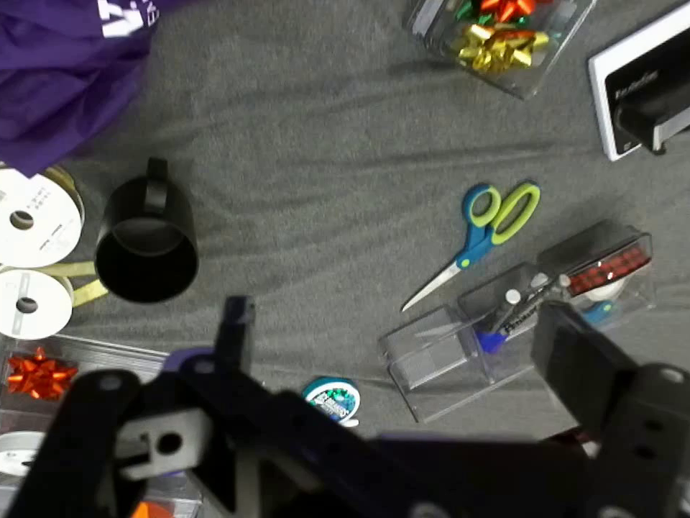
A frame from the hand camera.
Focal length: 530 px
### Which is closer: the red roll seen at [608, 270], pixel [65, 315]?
Pixel [65, 315].

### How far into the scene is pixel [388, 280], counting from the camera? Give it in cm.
62.7 centimeters.

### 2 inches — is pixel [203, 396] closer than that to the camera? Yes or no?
No.

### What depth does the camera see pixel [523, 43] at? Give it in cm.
40.2 centimeters.

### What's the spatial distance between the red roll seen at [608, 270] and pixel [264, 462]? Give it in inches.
23.4 inches.

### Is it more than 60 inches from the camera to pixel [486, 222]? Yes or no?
No.

